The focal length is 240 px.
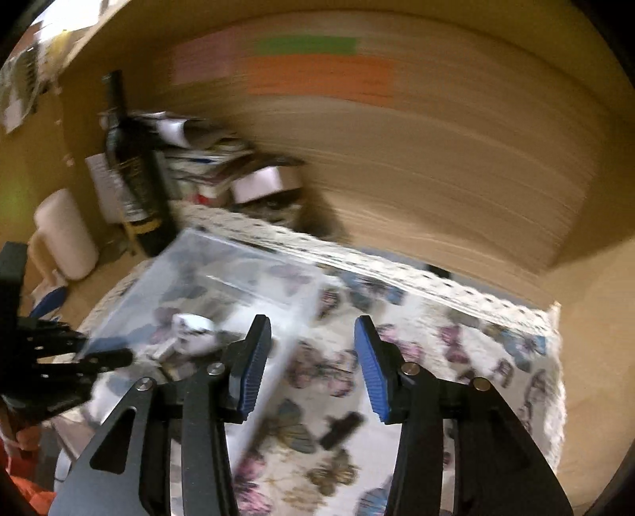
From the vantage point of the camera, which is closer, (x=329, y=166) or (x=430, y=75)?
(x=430, y=75)

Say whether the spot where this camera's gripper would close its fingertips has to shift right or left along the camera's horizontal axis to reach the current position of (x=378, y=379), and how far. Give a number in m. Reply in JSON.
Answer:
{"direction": "right", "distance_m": 0.022}

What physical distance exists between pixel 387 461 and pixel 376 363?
16.2cm

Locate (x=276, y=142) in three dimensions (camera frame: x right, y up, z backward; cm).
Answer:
(-5.3, 18.5, -34.0)

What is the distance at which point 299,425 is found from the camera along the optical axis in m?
0.181

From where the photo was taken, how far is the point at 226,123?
34.5cm

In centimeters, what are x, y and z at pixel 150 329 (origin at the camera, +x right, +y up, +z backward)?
(-18.8, -7.7, -23.6)

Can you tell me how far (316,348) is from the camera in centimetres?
23.9

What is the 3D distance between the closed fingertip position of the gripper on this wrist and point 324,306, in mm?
148

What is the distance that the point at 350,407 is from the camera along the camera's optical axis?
0.196m

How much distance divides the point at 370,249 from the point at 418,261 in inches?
3.13

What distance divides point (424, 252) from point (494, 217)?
0.411ft

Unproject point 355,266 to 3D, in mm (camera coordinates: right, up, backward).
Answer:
(57, -3, -309)

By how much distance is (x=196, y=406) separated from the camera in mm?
56

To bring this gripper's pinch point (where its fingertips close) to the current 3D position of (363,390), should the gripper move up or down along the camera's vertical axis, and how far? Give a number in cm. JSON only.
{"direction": "down", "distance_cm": 8.4}

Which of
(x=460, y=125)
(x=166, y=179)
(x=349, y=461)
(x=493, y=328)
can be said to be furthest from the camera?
(x=166, y=179)

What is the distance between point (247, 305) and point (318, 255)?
112mm

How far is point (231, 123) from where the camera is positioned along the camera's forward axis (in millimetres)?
342

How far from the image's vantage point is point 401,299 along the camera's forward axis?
0.940 ft

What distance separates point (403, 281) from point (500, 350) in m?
0.164

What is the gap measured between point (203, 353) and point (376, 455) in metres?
0.185

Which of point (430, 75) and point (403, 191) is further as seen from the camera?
point (403, 191)

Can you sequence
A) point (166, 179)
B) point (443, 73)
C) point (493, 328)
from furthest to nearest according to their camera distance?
point (166, 179)
point (493, 328)
point (443, 73)

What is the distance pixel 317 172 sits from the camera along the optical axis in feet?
1.138

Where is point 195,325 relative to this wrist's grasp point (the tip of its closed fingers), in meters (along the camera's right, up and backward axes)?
(-0.103, -0.018, -0.066)

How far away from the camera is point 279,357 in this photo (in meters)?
0.231

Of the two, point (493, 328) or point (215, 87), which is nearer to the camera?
point (493, 328)
